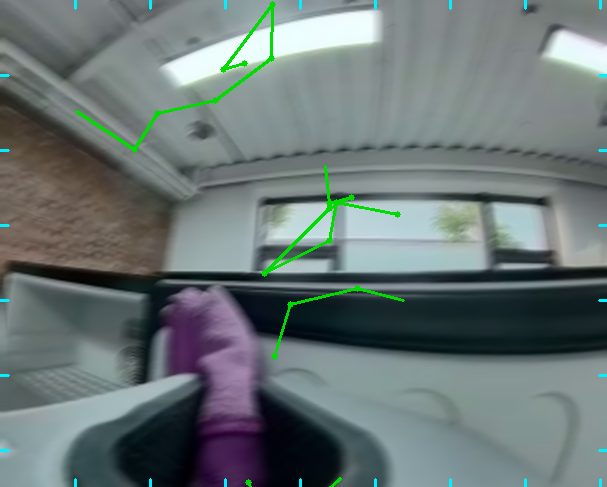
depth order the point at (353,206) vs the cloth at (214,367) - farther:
The point at (353,206)
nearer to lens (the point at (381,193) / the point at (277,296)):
The point at (277,296)
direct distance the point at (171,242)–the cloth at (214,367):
2.89 m
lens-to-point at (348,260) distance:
2.52 m
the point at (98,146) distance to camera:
1.44 m
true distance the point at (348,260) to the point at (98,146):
2.57 m
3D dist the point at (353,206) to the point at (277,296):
2.63 m
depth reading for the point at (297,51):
1.07 m
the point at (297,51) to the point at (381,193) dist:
1.85 m
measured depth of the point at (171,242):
2.55 m
